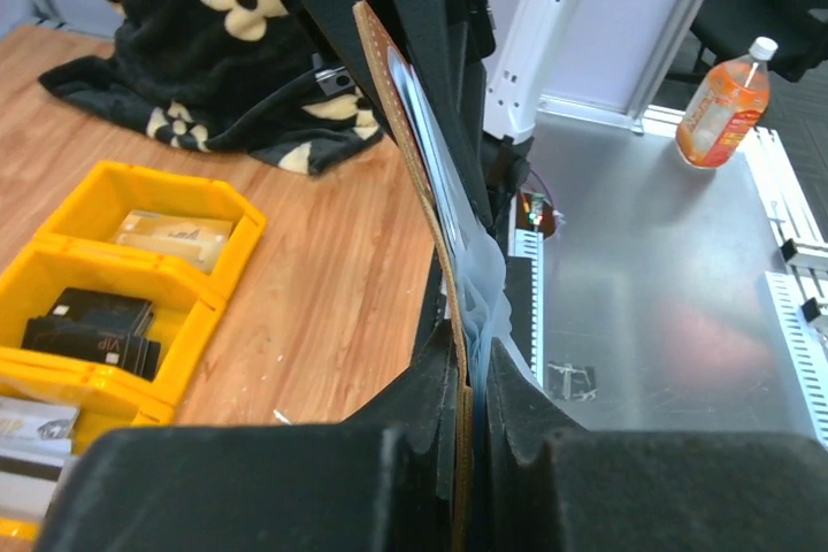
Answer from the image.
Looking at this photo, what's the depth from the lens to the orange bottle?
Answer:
about 0.741 meters
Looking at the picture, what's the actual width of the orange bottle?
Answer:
about 0.099 meters
